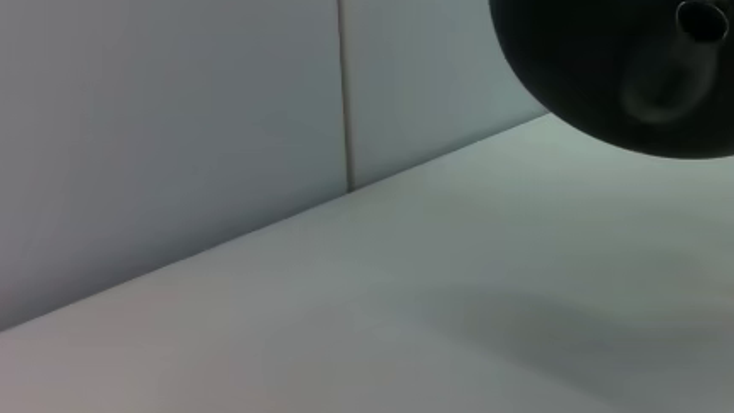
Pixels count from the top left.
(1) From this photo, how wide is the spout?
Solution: About 0.023 meters.
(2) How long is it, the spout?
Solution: 0.040 meters, roughly.
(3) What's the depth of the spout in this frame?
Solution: I'd say 0.294 meters.
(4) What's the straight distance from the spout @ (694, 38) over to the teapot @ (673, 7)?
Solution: Roughly 0.010 meters.
